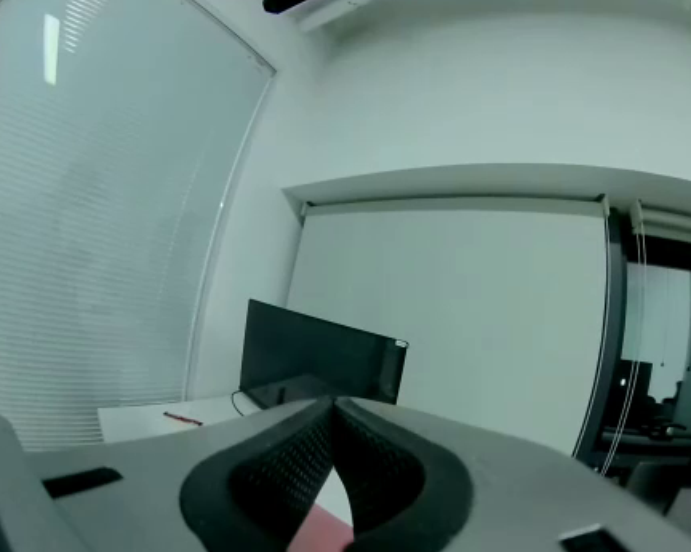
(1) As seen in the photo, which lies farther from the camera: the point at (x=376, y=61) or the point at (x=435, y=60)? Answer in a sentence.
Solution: In this photo, of the point at (x=376, y=61) and the point at (x=435, y=60), the more distant one is the point at (x=376, y=61).
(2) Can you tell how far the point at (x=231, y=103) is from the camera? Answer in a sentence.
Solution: In this image, the depth of the point at (x=231, y=103) is roughly 92.1 centimetres.
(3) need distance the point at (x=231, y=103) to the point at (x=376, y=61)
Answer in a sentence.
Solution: The segment joining the point at (x=231, y=103) and the point at (x=376, y=61) has a length of 84.9 centimetres.
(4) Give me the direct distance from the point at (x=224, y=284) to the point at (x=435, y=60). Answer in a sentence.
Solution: distance from the point at (x=224, y=284) to the point at (x=435, y=60) is roughly 147.5 centimetres
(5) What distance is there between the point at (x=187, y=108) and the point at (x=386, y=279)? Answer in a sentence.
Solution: The point at (x=187, y=108) and the point at (x=386, y=279) sit about 111.0 centimetres from each other.
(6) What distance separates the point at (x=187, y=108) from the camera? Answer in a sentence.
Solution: The point at (x=187, y=108) sits 77.0 centimetres from the camera.
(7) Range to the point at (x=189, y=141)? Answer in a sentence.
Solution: Seen from the camera, the point at (x=189, y=141) lies at a depth of 80.8 centimetres.
